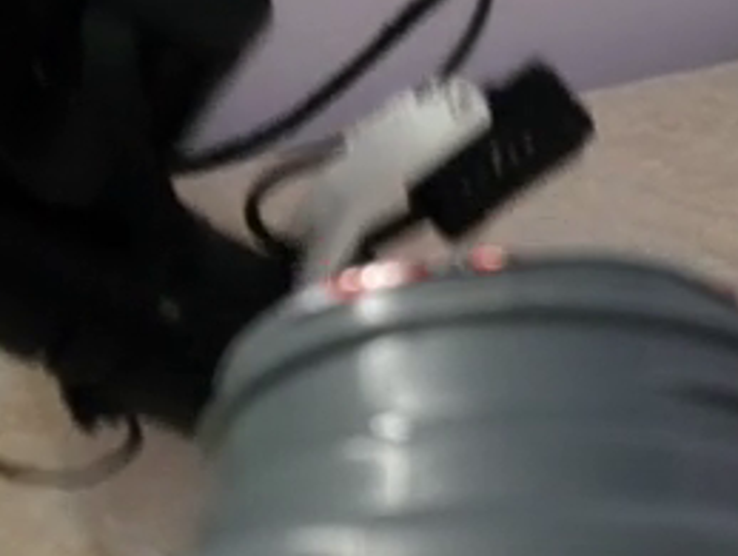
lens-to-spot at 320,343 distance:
8cm
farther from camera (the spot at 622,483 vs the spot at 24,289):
the spot at 24,289
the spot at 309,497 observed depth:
8cm
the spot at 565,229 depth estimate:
69cm
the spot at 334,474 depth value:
8cm
